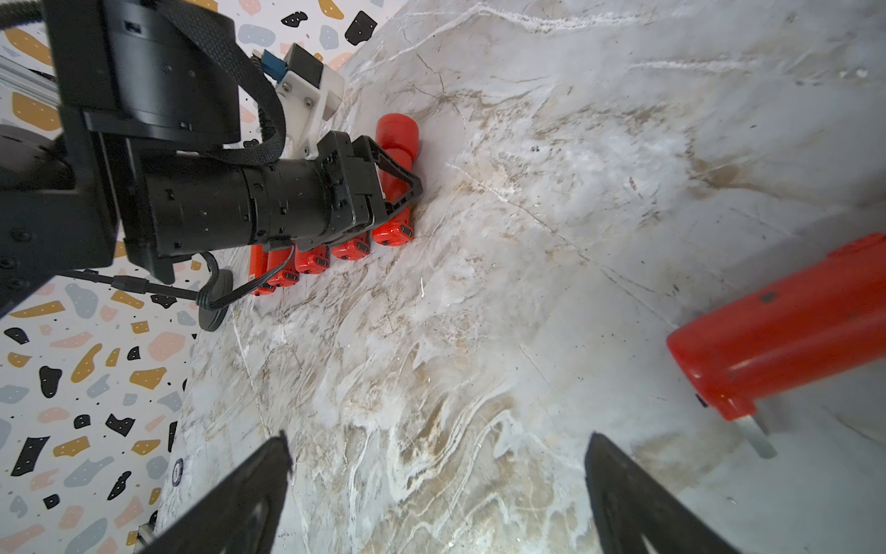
How far forward until the jaws are level with the nearby red flashlight at (776,331)?
a. 4 cm
b. 2 cm
Answer:
a
Determine if the nearby red flashlight at (776,331) is positioned left of the end effector.
a. Yes
b. No
Answer:
b
